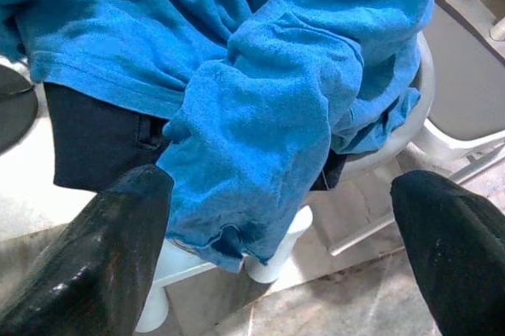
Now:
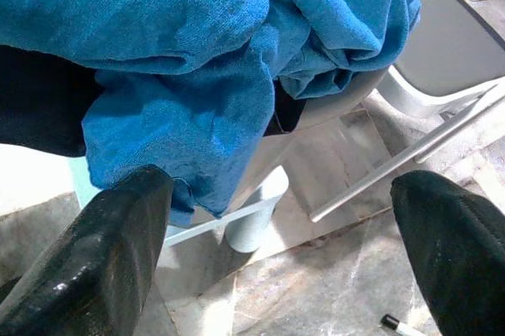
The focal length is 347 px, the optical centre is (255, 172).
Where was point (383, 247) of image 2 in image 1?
[403, 286]
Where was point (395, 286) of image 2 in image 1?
[415, 328]
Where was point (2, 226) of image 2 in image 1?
[32, 243]
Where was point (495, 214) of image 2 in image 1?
on the gripper
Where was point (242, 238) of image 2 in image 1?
[262, 268]
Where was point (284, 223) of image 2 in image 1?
[303, 256]
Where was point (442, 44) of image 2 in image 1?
[468, 89]
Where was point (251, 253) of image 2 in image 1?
[269, 284]
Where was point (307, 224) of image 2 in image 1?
[326, 258]
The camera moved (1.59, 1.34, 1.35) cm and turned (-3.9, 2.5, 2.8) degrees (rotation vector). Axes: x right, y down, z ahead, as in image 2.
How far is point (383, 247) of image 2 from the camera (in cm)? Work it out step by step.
Match in image 1: (403, 286)
Lens distortion: small
Corrected for the turn = (403, 286) rotated by (3.9, -2.5, -2.8) degrees = (387, 252)
Parallax in y = 252 - 247 = 5 px, too small to triangulate
Depth ≈ 80.3 cm
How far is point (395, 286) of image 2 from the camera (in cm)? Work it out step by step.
Match in image 1: (415, 328)
Lens distortion: small
Corrected for the turn = (415, 328) rotated by (3.9, -2.5, -2.8) degrees = (400, 291)
Parallax in x = 400 - 395 = 5 px, too small to triangulate
Depth ≈ 76.2 cm
